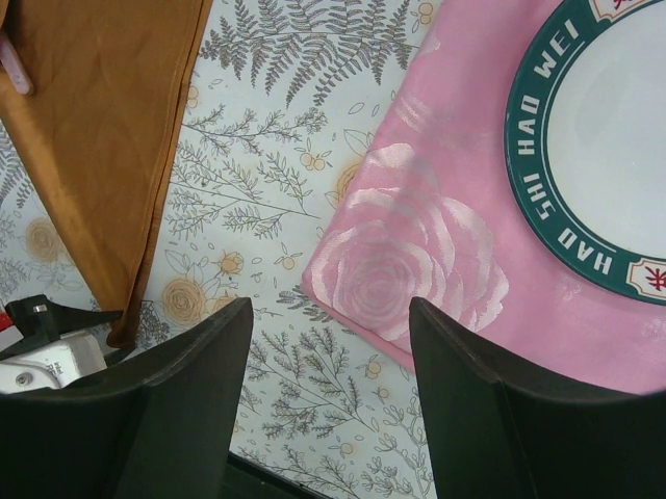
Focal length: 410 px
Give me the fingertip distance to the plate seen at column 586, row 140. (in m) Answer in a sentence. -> From the fingertips, the distance to the plate seen at column 586, row 140 comes to 0.197 m.
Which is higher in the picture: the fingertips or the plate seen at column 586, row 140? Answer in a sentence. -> In the picture, the plate seen at column 586, row 140 appears higher than the fingertips.
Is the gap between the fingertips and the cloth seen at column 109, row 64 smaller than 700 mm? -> yes
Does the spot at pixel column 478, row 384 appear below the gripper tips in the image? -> Yes.
